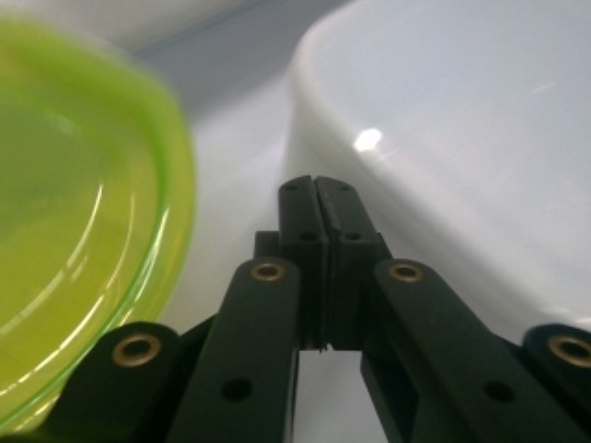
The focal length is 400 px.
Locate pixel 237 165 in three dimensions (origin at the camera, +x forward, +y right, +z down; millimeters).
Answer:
(163, -24, -23)

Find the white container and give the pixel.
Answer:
[495, 157]

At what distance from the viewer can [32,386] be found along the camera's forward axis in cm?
10.1

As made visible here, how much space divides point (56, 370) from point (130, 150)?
8.2cm

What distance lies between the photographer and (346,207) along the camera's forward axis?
97mm

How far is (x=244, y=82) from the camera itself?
0.606ft

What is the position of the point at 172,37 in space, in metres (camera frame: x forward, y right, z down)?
(0.184, -0.057, -0.085)

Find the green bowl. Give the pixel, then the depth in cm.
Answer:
[34,229], 12.6 cm

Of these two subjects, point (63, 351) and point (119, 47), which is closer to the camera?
point (63, 351)

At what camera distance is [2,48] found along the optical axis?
14.7cm

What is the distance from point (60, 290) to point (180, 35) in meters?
0.128

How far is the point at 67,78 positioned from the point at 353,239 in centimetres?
13.6

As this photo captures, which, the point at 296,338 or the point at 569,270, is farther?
the point at 569,270

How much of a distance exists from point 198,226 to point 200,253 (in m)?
0.011

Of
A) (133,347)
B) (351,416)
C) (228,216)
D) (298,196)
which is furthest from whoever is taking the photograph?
(228,216)

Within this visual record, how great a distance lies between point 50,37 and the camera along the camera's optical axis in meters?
0.154

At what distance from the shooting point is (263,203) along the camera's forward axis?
157 millimetres

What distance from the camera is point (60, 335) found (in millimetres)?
113

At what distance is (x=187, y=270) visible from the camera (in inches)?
5.38
